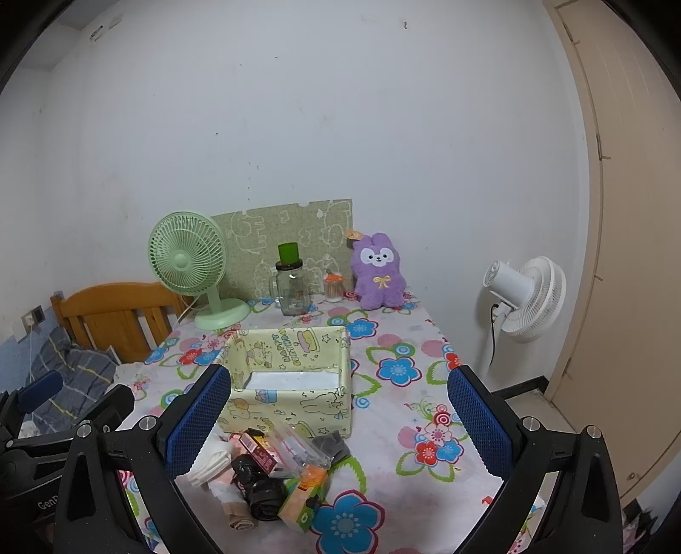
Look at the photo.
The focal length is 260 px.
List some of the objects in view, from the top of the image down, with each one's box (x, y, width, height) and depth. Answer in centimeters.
- green desk fan: [148, 211, 102, 119], 52.3 cm
- purple plush toy: [351, 233, 55, 77], 68.7 cm
- white fan: [482, 257, 84, 107], 62.8 cm
- glass mason jar mug: [269, 260, 41, 56], 65.8 cm
- yellow storage box: [216, 326, 136, 112], 43.4 cm
- clear plastic bag: [266, 422, 66, 57], 23.7 cm
- white cable bundle: [184, 427, 49, 60], 26.1 cm
- black rolled pouch: [247, 477, 40, 44], 20.3 cm

